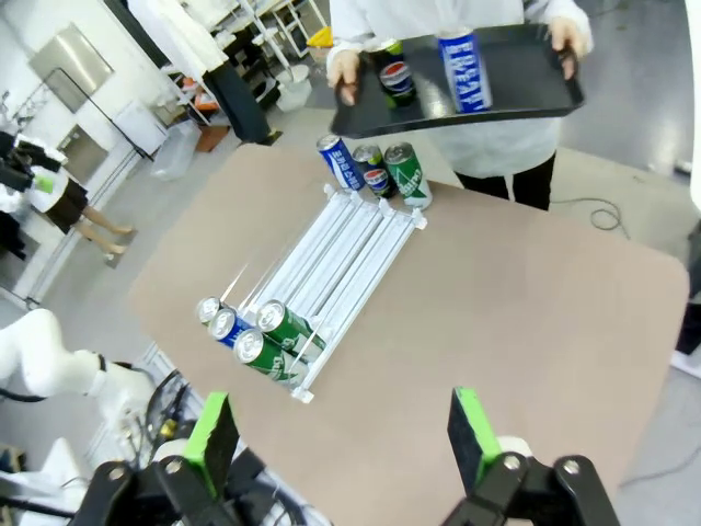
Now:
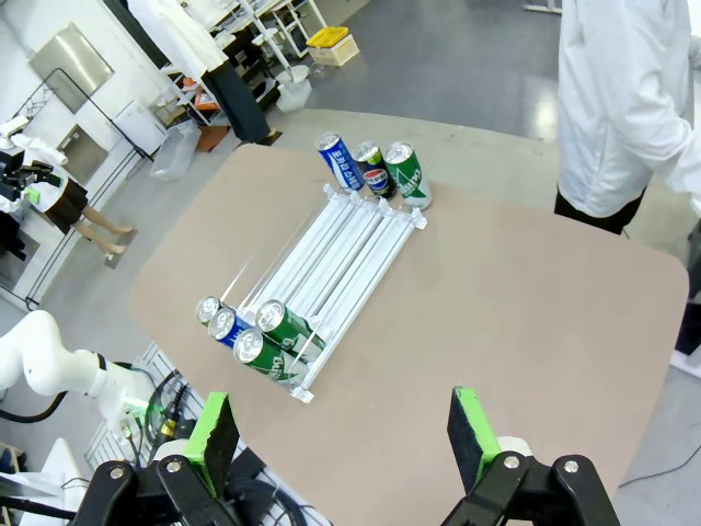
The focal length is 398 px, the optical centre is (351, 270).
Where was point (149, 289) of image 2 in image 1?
[149, 289]
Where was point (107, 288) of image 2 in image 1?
[108, 288]
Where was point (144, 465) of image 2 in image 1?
[143, 465]
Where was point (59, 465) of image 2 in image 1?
[59, 465]
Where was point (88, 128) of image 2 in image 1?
[88, 128]
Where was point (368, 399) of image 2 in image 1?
[368, 399]
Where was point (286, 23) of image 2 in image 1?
[286, 23]
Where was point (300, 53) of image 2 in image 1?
[300, 52]
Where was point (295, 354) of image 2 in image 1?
[295, 354]
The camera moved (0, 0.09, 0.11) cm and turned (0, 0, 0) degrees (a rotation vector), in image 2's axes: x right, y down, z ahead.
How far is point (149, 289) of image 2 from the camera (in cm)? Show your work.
In image 1: (149, 289)
Lens distortion: too large to triangulate
Depth by eye ≈ 97.4 cm
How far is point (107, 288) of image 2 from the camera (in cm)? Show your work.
In image 1: (108, 288)
Lens distortion: too large to triangulate
Depth by eye ≈ 289.9 cm
